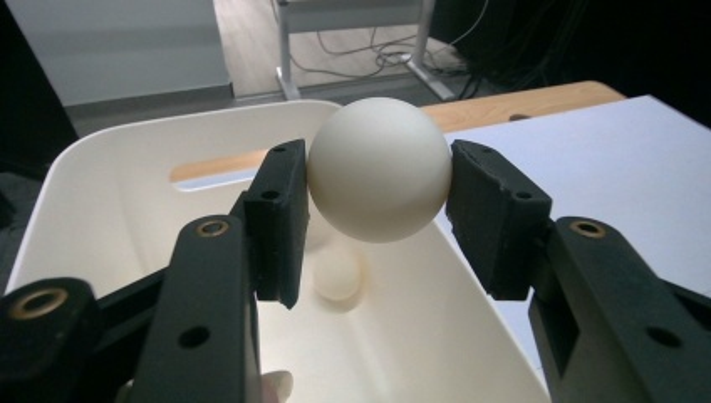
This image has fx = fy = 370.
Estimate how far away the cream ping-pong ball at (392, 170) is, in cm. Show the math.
Real span ≈ 4.1 cm
Edge pixels: (307, 170), (450, 170)
Apparent span = 450 − 307 = 143 px
Distance from the camera = focal length × real span ÷ apparent span = 370 × 4.1 ÷ 143 = 10.6 cm
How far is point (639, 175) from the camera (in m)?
0.472
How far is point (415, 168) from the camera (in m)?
0.099
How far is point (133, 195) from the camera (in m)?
0.251
